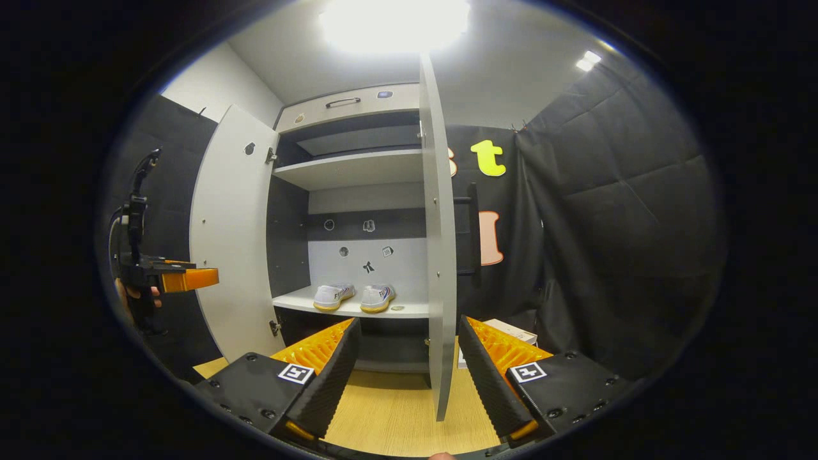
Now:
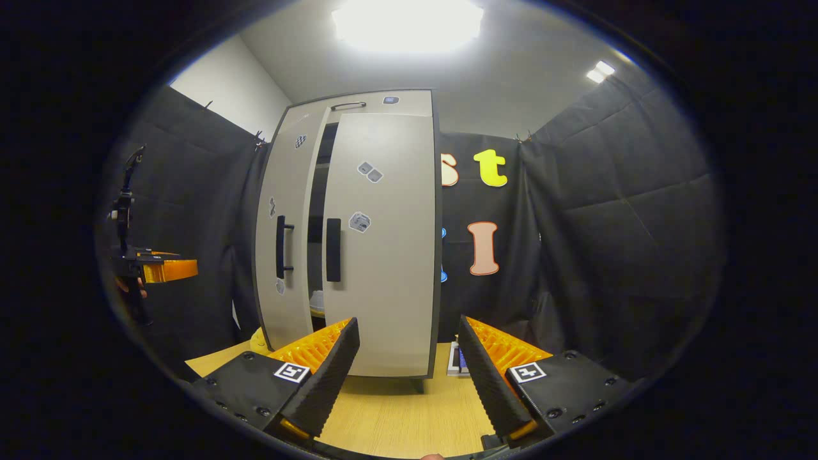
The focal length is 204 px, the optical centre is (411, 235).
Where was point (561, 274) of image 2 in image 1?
[566, 261]
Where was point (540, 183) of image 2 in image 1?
[539, 171]
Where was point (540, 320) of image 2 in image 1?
[548, 308]
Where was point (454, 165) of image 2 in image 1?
[452, 157]
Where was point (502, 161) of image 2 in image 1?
[499, 151]
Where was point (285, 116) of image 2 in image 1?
[281, 116]
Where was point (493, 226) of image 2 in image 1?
[495, 215]
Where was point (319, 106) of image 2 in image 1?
[314, 104]
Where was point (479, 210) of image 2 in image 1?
[480, 200]
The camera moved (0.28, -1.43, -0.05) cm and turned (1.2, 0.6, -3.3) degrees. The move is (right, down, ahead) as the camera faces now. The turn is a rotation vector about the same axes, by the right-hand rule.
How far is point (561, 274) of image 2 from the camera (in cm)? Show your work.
Same point in image 1: (566, 261)
Lens distortion: too large to triangulate
Depth ≈ 75.1 cm
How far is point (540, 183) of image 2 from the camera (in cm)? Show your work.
Same point in image 1: (539, 171)
Lens distortion: too large to triangulate
Depth ≈ 89.8 cm
